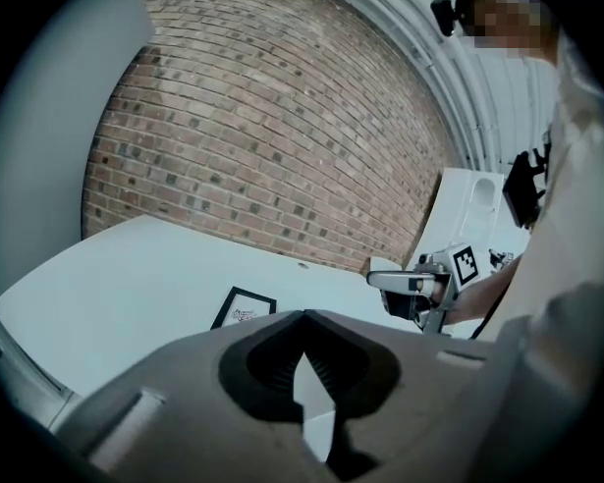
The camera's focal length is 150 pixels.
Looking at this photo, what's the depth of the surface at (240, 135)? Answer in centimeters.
approximately 49.5 cm
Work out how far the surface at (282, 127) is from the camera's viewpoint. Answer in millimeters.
approximately 535 mm
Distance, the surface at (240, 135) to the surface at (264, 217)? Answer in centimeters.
approximately 35.9 cm
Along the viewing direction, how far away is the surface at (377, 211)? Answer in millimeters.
approximately 875 mm
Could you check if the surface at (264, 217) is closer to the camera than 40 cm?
no
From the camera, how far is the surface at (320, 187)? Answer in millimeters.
approximately 693 mm
